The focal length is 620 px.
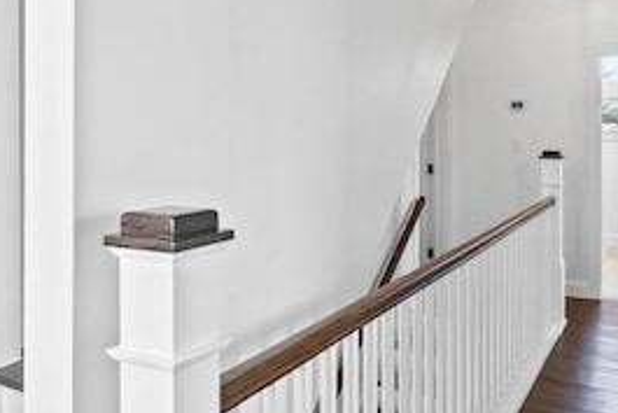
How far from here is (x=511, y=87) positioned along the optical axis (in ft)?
17.2

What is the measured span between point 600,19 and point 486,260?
126 inches

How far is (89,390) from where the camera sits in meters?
1.21

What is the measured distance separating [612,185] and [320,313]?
20.7 feet

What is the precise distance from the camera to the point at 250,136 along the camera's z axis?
5.58 feet

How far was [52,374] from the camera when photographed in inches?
46.9

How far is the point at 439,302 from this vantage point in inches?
87.0

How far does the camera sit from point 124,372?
995mm

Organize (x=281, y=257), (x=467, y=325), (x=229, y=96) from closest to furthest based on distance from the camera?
(x=229, y=96) < (x=281, y=257) < (x=467, y=325)

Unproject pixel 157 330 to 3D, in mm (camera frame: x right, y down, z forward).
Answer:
(-221, 175, 948)

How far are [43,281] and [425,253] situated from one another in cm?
460

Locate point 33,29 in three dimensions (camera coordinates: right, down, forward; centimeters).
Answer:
(-51, -33, 114)

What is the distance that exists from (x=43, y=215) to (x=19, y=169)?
0.92 metres

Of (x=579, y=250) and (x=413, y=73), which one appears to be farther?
(x=579, y=250)

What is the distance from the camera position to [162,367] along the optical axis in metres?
0.95

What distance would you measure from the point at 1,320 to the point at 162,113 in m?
1.07

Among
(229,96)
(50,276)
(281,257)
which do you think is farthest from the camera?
(281,257)

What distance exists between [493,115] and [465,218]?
3.07 ft

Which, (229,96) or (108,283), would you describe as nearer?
(108,283)

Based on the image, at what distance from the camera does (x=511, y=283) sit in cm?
316

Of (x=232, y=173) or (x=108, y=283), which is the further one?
(x=232, y=173)

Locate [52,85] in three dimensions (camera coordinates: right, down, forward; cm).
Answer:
(-47, -23, 113)

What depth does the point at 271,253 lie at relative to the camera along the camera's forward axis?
73.1 inches
